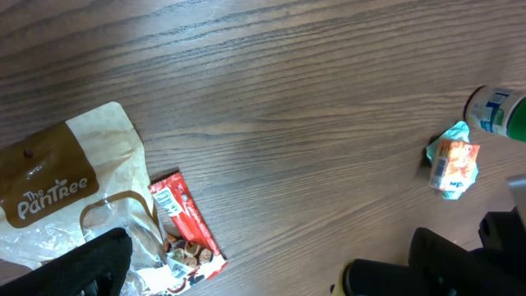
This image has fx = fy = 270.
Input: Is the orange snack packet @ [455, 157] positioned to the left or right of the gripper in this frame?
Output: right
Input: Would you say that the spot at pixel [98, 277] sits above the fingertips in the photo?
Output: no
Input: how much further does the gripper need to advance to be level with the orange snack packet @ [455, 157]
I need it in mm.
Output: 270 mm
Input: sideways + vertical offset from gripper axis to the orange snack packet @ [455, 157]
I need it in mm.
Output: right: 278 mm; down: 108 mm
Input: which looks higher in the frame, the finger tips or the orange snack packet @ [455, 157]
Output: the orange snack packet @ [455, 157]
